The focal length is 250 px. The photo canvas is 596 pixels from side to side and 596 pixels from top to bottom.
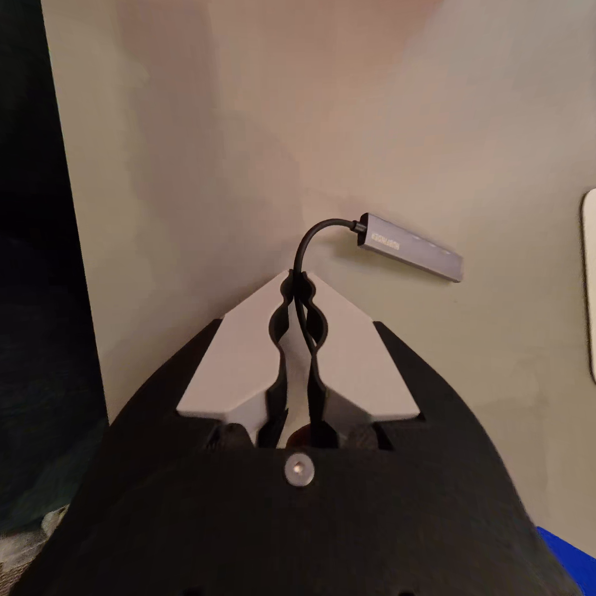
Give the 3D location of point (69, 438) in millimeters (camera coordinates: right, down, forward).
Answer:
(-152, 94, 167)

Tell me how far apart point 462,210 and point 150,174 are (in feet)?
0.772

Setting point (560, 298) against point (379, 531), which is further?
point (560, 298)

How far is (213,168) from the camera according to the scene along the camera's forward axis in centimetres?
14.5

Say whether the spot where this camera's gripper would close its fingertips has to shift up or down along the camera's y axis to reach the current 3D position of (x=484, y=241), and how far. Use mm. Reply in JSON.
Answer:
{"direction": "up", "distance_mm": 35}

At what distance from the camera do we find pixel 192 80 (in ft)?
0.466

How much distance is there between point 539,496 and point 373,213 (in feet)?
1.042

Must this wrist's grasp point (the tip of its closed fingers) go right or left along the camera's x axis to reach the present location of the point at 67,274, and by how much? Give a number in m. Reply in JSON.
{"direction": "left", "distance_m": 0.169}

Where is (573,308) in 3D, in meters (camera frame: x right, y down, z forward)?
(0.295, 0.011, 0.268)

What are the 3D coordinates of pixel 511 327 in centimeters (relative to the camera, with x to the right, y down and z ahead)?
(19.9, 2.7, 23.3)

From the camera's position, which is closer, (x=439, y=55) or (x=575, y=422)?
(x=439, y=55)

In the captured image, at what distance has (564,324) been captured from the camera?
0.861ft

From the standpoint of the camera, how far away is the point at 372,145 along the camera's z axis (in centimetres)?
18.4

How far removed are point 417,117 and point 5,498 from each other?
15.33 inches

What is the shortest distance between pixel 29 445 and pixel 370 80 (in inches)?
13.25

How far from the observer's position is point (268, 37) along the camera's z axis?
0.517 ft

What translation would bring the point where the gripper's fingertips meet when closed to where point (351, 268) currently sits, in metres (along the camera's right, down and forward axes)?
(0.037, -0.006, 0.024)

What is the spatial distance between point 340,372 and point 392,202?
16.0 cm

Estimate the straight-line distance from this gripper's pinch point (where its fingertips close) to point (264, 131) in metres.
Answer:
0.091

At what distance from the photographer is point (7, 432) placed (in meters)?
0.150

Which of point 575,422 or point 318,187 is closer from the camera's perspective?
point 318,187

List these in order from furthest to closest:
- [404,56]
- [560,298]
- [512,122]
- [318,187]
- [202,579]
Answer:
[560,298]
[512,122]
[404,56]
[318,187]
[202,579]

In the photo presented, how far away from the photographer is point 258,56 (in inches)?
6.11

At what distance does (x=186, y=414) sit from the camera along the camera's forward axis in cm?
6.3

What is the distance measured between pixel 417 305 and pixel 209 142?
0.591 feet

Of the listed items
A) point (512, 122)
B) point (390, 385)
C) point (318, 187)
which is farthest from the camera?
point (512, 122)

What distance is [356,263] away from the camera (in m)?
0.177
